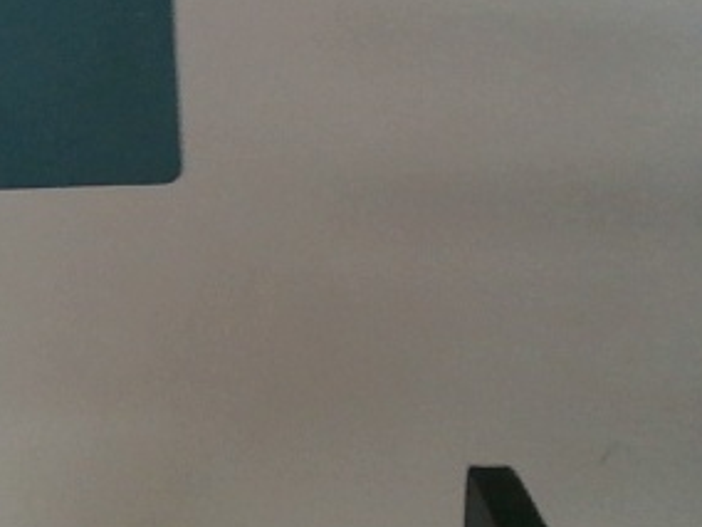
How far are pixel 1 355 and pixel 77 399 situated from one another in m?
0.056

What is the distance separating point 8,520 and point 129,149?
0.868 ft

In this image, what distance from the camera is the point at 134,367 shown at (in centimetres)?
60.3

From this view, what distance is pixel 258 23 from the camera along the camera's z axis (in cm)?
54.0

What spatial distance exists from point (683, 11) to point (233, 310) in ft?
1.055

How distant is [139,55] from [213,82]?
0.046 meters

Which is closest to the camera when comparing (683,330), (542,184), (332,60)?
(332,60)

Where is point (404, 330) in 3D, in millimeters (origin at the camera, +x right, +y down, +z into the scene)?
(32, 40, 617)

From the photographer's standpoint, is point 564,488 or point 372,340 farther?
point 564,488

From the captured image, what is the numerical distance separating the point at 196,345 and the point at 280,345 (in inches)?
2.07

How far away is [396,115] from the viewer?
0.570 meters

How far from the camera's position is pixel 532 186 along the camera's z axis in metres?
0.595

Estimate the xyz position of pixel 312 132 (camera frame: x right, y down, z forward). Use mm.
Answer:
(-23, -78, 566)

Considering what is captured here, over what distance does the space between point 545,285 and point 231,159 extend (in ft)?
0.693

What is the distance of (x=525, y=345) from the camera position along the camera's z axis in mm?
630

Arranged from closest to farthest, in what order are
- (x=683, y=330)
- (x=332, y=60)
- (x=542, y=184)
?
(x=332, y=60)
(x=542, y=184)
(x=683, y=330)

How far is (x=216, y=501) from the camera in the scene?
2.104 feet

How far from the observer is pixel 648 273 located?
624mm

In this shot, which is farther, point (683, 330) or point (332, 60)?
point (683, 330)

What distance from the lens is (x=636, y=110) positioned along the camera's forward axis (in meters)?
0.587

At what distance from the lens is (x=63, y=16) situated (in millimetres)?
524

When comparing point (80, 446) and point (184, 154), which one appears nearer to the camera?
point (184, 154)

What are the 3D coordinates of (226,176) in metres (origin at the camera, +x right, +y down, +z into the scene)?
(-0.075, -0.052, 0.569)
